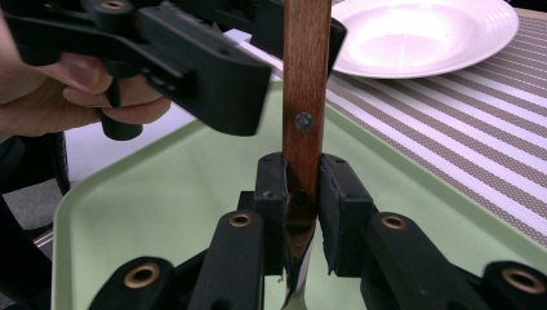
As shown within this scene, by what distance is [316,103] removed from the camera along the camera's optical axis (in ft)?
0.272

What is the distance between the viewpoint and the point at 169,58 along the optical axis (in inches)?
3.31

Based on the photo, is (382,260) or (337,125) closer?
(382,260)

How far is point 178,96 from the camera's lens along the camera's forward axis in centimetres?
8.7

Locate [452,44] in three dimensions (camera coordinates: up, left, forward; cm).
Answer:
(11.9, -19.3, 30.0)

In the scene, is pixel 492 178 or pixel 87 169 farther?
pixel 87 169

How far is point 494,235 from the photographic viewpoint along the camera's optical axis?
17.0 centimetres

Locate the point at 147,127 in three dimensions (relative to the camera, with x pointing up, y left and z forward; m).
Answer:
(0.034, 0.154, 0.345)

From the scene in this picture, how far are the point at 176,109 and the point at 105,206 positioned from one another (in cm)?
14.6

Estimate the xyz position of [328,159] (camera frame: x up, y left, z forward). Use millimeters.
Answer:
(-2, -18, 91)

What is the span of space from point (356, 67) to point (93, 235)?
292 mm

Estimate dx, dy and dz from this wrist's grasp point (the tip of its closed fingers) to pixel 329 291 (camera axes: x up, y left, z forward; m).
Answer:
(-0.078, -0.026, 0.060)

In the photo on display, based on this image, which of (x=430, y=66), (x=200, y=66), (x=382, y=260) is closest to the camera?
(x=382, y=260)

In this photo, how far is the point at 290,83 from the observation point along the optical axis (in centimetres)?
8.3

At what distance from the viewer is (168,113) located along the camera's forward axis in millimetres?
356

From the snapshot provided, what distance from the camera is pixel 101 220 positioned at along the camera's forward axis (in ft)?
0.828

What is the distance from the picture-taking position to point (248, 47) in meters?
0.428

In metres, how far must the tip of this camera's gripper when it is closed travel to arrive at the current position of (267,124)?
0.185

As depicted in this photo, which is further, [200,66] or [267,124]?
[267,124]

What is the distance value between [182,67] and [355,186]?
6.0cm

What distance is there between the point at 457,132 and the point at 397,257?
22.7 cm

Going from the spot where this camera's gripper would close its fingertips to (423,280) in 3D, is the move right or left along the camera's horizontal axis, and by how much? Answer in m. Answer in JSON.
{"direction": "right", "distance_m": 0.017}

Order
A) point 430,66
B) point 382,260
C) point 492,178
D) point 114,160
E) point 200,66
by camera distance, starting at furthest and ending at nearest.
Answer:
point 114,160 → point 430,66 → point 492,178 → point 200,66 → point 382,260

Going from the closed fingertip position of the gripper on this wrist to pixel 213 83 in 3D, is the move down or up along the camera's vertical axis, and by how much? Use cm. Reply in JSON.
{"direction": "up", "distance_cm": 2.7}

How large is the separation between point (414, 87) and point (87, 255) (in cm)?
33.9

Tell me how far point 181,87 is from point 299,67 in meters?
0.036

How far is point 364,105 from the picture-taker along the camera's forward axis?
0.282m
